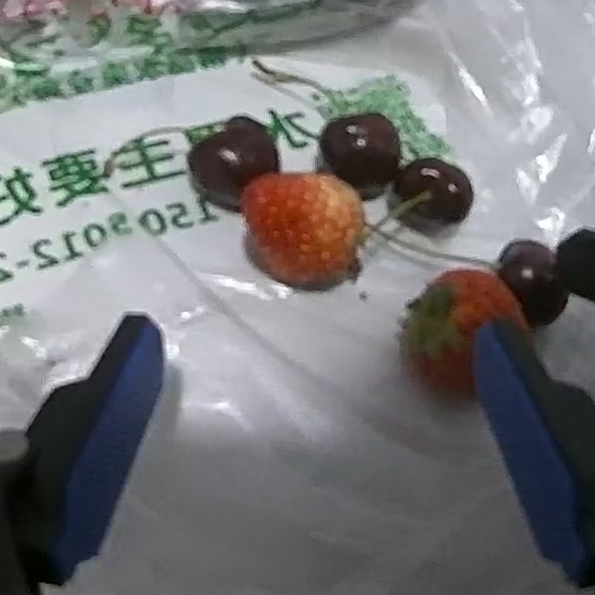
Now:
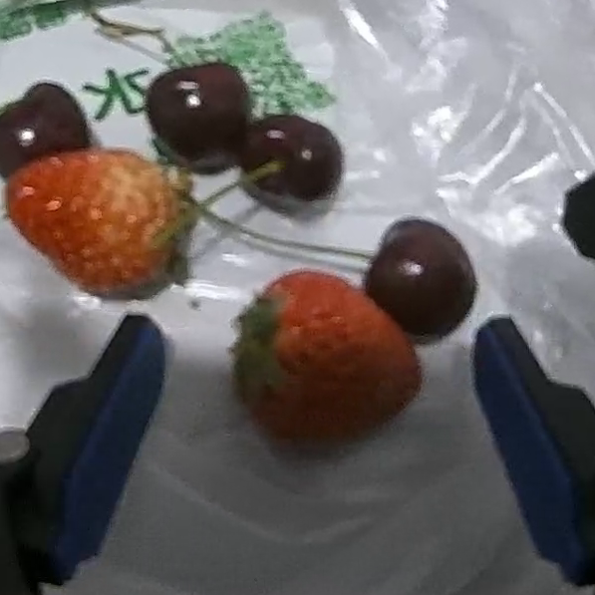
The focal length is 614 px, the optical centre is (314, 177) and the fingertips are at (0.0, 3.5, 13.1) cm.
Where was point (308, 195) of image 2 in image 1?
[447, 220]
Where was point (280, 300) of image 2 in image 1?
[454, 285]
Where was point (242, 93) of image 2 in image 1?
[394, 138]
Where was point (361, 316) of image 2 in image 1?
[506, 300]
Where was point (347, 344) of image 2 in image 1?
[500, 317]
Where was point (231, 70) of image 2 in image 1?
[385, 119]
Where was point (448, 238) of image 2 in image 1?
[552, 253]
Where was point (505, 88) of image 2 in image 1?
[588, 143]
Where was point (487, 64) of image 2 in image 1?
[573, 124]
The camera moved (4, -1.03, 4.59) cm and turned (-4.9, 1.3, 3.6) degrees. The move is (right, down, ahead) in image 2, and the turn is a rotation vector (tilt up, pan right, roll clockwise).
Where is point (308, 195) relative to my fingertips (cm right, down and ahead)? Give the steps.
Match in image 1: (447, 220)
Lens distortion: small
Corrected for the turn = (447, 220) rotated by (4.9, -1.3, -3.6) degrees = (433, 159)
Shift in x = 433 - 308 = 125 px
Pixels from centre = 433 - 314 = 119 px
Depth = (focal length * move right - pixels from centre * move ahead) / shift = (614 * 4 - 119 * 4.59) / 125 = (2456 - 546.21) / 125 = 1909.79 / 125 = 15.3 cm
Right of the camera = (x - centre x) * depth / focal length = (308 - 314) * 15.3 / 614 = -0.1 cm
Down from the camera = (y - centre y) * depth / focal length = (195 - 177) * 15.3 / 614 = 0.4 cm
Offset = (right, down, depth) - fingertips = (-0.1, 0.4, 15.3) - (0.0, 3.5, 13.1) = (-0.1, -3.1, 2.2) cm
Would the fingertips close on that exact spot? no
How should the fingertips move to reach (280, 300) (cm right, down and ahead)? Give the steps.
Match in image 1: (454, 285)
Lens distortion: small
Corrected for the turn = (454, 285) rotated by (4.9, -1.3, -3.6) degrees = (443, 223)
Shift in x = 443 - 280 = 163 px
Pixels from centre = 443 - 314 = 129 px
Depth = (focal length * move right - pixels from centre * move ahead) / shift = (614 * 4 - 129 * 4.59) / 163 = (2456 - 592.11) / 163 = 1863.89 / 163 = 11.4 cm
Right of the camera = (x - centre x) * depth / focal length = (280 - 314) * 11.4 / 614 = -0.6 cm
Down from the camera = (y - centre y) * depth / focal length = (300 - 177) * 11.4 / 614 = 2.3 cm
Offset = (right, down, depth) - fingertips = (-0.6, 2.3, 11.4) - (0.0, 3.5, 13.1) = (-0.6, -1.2, -1.7) cm
Would the fingertips close on that exact spot? maybe
